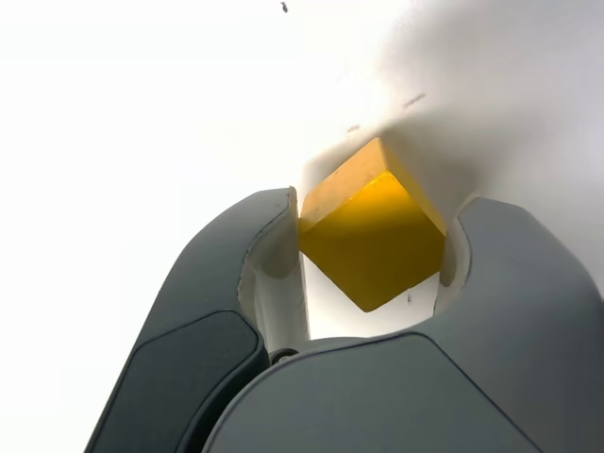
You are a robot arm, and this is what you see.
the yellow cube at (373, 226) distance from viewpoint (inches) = 5
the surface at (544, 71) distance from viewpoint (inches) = 6
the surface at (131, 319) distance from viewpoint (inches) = 10
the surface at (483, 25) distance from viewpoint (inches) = 6
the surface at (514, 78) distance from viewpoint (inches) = 6
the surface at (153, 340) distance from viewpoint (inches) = 3
